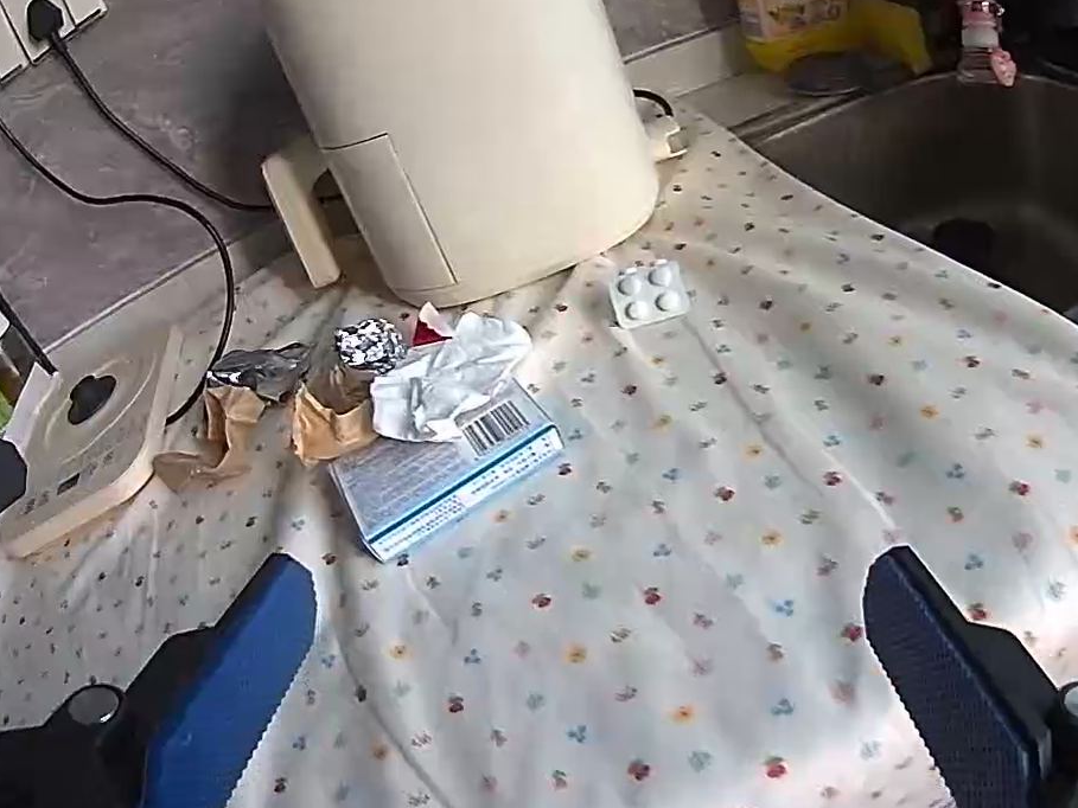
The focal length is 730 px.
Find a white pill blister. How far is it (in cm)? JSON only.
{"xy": [648, 294], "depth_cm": 40.9}
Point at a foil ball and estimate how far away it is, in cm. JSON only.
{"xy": [369, 345], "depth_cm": 42.4}
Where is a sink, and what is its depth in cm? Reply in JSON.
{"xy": [1001, 191], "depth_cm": 58.4}
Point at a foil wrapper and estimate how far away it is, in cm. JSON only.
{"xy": [254, 374], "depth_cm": 45.0}
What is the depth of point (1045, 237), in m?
0.55
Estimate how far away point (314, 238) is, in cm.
51.6
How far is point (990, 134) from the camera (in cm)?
56.6
